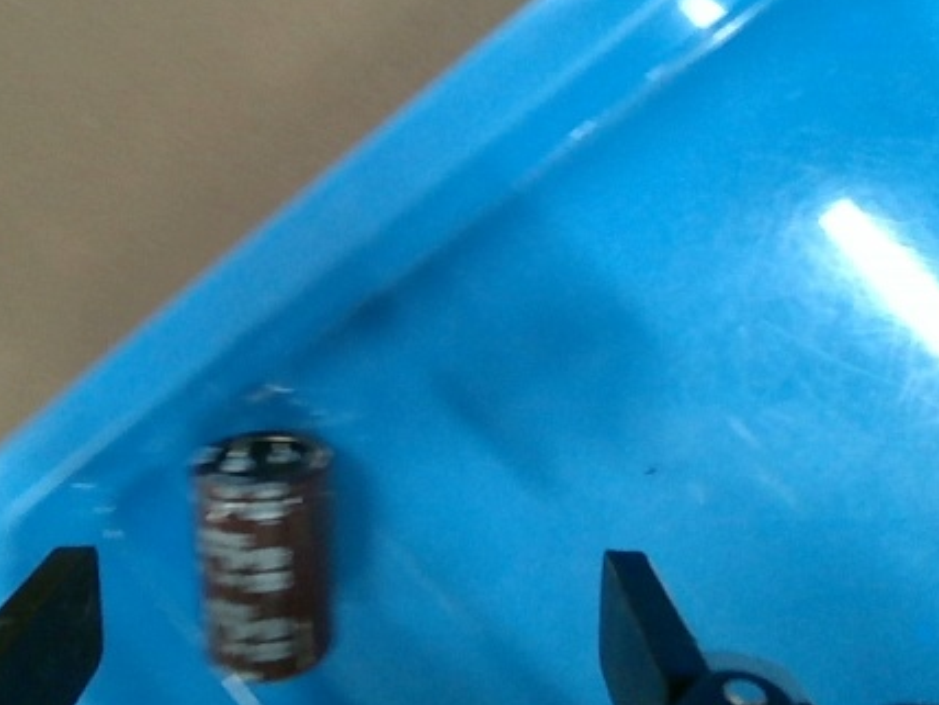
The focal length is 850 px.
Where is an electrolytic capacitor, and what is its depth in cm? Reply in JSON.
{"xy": [262, 554], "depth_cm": 16.9}
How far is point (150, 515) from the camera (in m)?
0.205
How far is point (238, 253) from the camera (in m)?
0.156
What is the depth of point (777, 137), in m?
0.158
